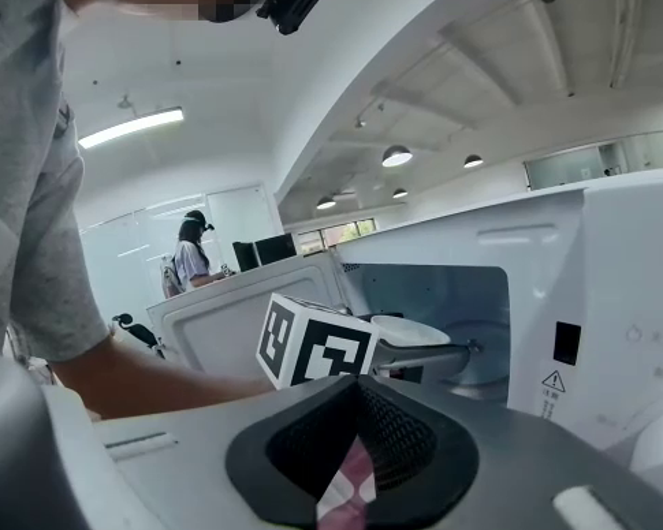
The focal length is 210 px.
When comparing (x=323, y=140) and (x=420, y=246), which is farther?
(x=323, y=140)

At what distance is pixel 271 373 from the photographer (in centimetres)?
14.4

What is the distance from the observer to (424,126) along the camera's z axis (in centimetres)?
399.6

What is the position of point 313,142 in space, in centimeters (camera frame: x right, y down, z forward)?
(-21.2, -130.2, 203.8)

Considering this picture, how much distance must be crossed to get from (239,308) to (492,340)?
0.415 metres

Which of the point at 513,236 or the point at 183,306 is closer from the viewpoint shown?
the point at 513,236

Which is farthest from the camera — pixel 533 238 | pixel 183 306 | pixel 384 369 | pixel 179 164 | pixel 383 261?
pixel 179 164

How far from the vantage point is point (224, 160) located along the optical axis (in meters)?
2.942

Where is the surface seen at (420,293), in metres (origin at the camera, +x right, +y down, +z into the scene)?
(0.188, 0.060, 0.410)

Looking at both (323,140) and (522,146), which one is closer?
(323,140)

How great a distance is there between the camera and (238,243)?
4.790 feet

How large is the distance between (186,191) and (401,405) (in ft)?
12.009

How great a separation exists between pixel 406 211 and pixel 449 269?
6.383m

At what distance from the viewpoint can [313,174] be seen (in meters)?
4.971

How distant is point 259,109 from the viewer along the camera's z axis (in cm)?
288.9

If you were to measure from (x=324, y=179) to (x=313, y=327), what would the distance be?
544.9 cm

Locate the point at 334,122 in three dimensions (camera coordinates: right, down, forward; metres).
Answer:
(-0.003, -1.336, 1.726)

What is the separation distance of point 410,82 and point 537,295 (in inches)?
170.65

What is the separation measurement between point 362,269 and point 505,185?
218.32 inches

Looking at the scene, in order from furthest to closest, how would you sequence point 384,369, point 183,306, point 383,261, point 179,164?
point 179,164, point 183,306, point 383,261, point 384,369

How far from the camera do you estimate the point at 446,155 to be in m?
4.721

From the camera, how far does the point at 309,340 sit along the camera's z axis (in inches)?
5.34

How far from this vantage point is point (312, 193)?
535.6 centimetres
